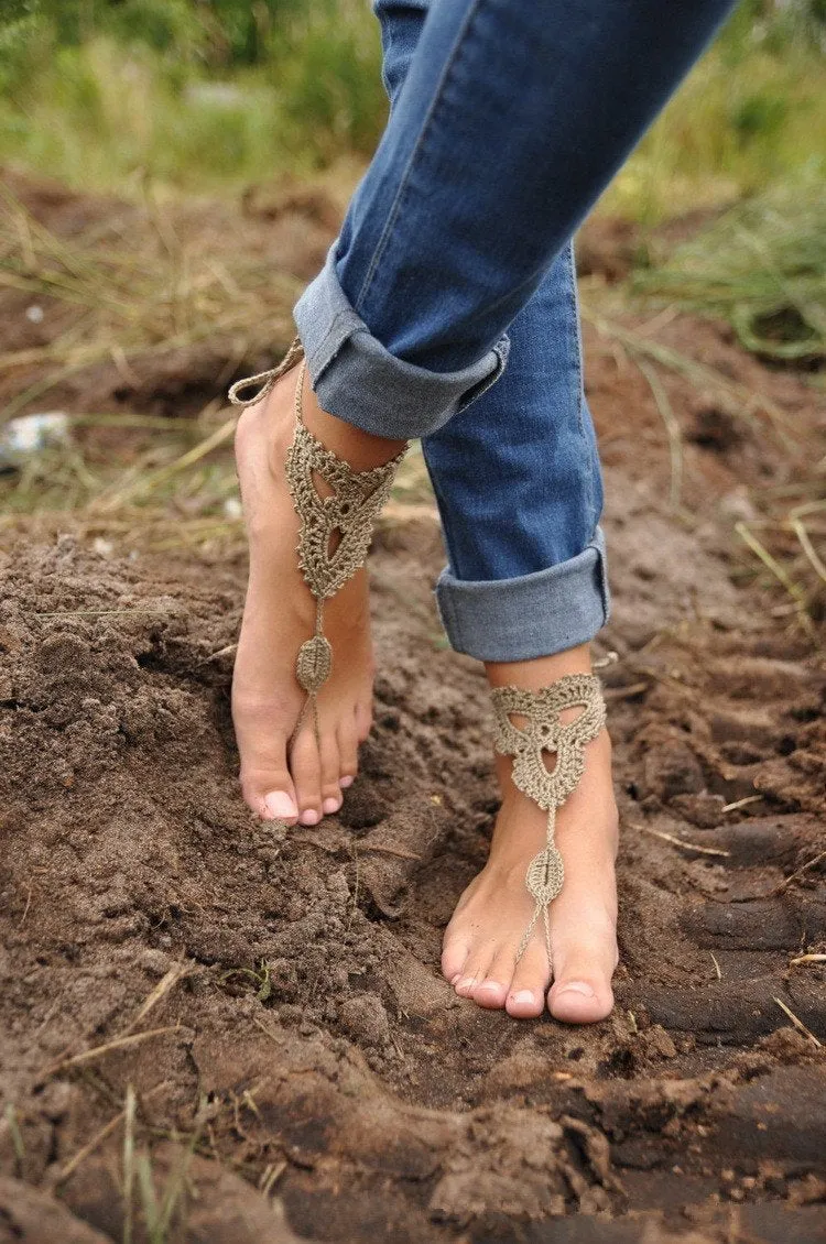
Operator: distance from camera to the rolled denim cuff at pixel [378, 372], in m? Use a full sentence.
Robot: In camera coordinates, the rolled denim cuff at pixel [378, 372] has a depth of 0.771 m.
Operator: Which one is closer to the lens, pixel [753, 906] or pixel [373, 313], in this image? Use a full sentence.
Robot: From the camera's viewpoint, the closer of pixel [753, 906] and pixel [373, 313] is pixel [373, 313].
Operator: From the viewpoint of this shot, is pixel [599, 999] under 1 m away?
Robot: Yep
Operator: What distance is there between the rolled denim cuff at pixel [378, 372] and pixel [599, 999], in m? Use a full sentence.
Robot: The 3D distance between the rolled denim cuff at pixel [378, 372] and pixel [599, 999] comes to 0.369 m.
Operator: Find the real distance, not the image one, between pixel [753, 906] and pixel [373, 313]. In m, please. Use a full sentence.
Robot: As the crow flies, pixel [753, 906] to pixel [373, 313] is 0.439 m.
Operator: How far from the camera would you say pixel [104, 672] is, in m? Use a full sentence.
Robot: Pixel [104, 672] is at a depth of 0.904 m.
